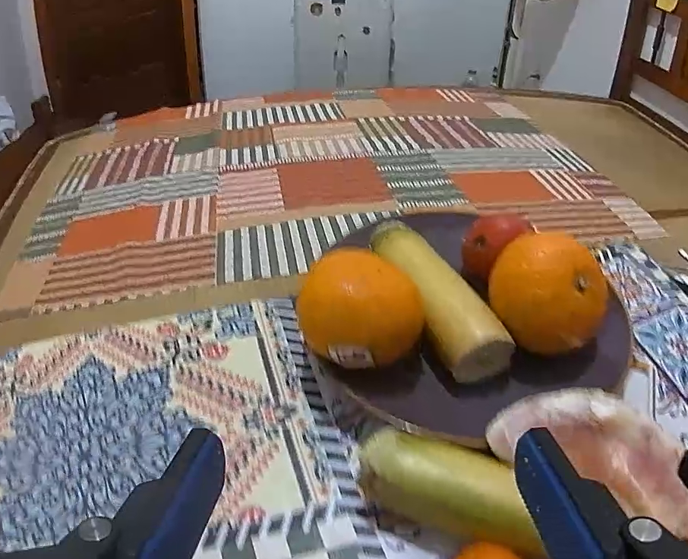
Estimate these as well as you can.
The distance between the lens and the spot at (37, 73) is 2037 mm.
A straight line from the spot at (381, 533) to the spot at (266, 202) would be 636 mm long.
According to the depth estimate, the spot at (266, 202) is 753 mm from the camera.
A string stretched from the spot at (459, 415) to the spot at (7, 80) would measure 2610 mm.
